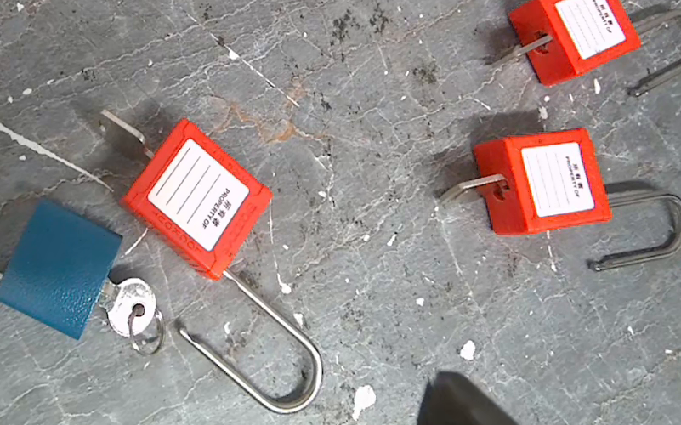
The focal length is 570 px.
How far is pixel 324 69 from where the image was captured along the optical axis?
0.860 feet

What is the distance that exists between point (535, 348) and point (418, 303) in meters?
0.06

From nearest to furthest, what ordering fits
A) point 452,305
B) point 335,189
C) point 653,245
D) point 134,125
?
point 134,125
point 335,189
point 452,305
point 653,245

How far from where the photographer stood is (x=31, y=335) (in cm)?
20.0

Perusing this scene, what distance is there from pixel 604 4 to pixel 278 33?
0.16 metres

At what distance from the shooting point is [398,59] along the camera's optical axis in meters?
0.28

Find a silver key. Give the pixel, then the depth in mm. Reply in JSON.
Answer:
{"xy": [133, 306], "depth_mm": 210}

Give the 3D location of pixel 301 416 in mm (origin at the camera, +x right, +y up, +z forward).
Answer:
(-19, -72, 246)

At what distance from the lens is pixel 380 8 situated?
27.9 cm

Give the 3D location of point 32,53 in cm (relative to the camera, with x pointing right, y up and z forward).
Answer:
(-12.2, 5.8, 20.2)

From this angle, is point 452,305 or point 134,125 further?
point 452,305

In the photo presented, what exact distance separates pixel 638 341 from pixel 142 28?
0.26 metres

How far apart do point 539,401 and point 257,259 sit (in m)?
0.14

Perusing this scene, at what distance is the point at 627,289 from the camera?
1.059 feet

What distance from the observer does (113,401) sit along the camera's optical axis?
21.3cm

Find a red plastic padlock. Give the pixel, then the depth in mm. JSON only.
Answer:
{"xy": [197, 195], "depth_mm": 211}

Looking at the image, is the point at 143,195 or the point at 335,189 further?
the point at 335,189

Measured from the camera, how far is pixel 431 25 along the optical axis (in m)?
0.29

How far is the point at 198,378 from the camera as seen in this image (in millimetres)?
228

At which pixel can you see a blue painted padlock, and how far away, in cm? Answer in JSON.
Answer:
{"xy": [59, 265], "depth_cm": 19.2}
